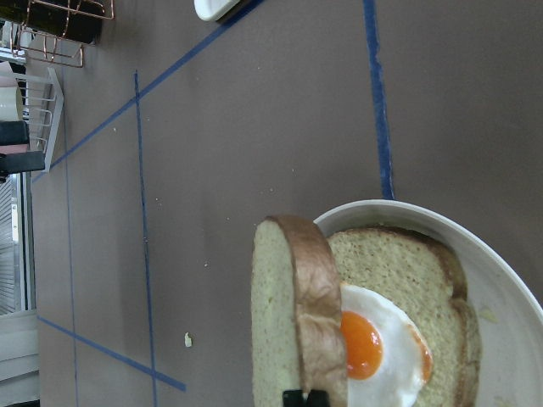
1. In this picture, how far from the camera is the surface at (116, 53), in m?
Depth: 0.644 m.
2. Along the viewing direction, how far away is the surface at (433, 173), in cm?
That's 24.3 cm.
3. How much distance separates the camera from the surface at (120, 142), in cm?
The surface at (120, 142) sits about 63.6 cm away.
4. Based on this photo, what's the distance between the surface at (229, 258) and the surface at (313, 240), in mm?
Approximately 245 mm.
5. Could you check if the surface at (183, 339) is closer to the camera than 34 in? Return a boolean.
True
